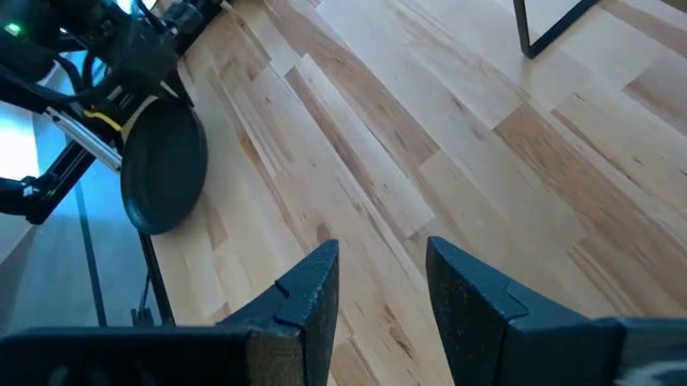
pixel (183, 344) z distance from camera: 0.034 m
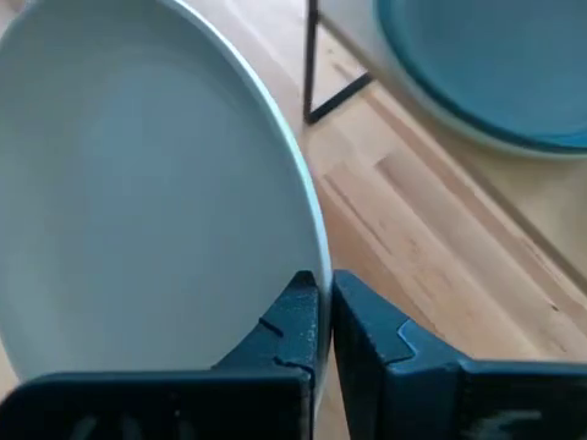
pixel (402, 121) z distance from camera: 0.414 m
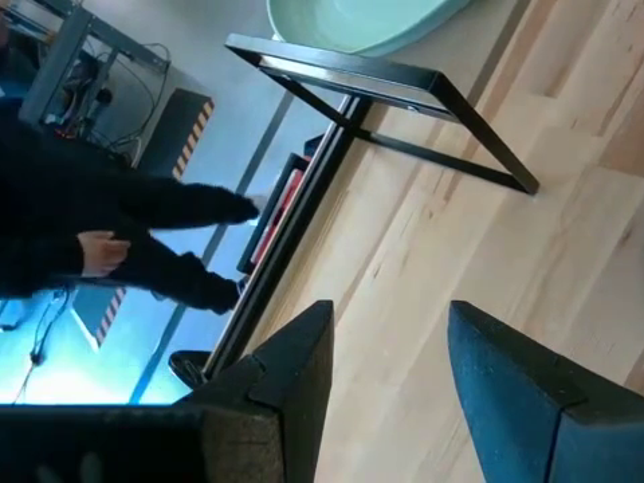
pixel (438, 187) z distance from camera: 0.394 m
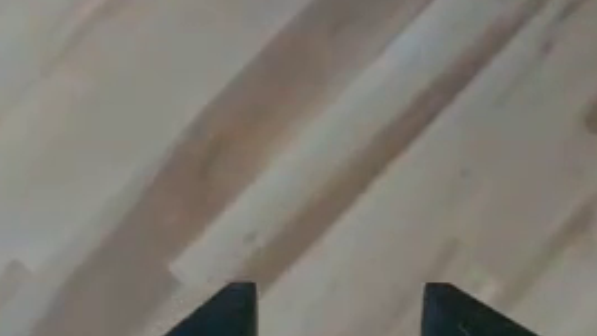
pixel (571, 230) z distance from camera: 0.388 m
